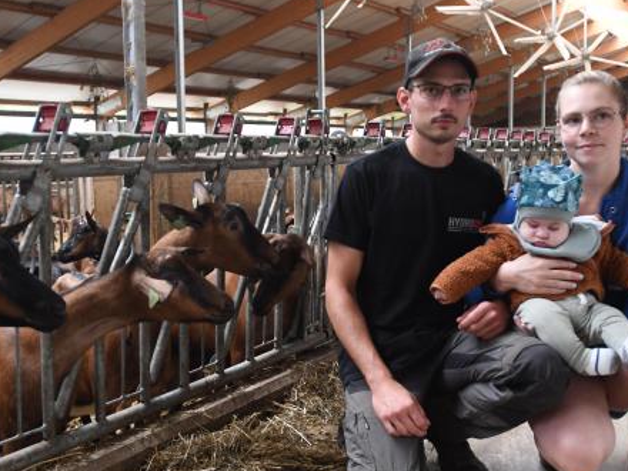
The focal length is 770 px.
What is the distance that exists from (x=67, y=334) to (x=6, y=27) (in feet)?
42.9

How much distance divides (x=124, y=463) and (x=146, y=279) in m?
0.71

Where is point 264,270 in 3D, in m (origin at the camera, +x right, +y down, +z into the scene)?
(-0.22, 0.15, 3.36)

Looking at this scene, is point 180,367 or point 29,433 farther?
point 180,367

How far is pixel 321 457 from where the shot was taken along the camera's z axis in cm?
290

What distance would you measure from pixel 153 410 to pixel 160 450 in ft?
0.63

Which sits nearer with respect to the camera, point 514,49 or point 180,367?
point 180,367

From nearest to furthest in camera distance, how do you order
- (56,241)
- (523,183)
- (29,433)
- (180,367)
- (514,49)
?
(523,183) → (29,433) → (180,367) → (56,241) → (514,49)

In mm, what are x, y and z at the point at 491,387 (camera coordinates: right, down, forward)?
(520, 445, 2240)

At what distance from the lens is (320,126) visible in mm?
4233

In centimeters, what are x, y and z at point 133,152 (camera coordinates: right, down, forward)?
(-79, -37, 336)

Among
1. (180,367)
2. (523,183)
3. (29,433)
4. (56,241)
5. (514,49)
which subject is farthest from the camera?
(514,49)

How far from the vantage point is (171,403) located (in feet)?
10.3

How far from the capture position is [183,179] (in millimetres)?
6024

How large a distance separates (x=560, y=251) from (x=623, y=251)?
321 mm

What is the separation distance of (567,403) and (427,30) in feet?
70.6

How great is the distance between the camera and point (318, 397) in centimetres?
349

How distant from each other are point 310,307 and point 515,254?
6.66 ft

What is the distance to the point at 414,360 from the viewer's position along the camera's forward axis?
7.85ft

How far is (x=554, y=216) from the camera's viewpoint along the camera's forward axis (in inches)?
86.2

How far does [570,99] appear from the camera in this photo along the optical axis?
98.5 inches

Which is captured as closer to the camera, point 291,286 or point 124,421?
point 124,421

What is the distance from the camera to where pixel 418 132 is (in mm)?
2434
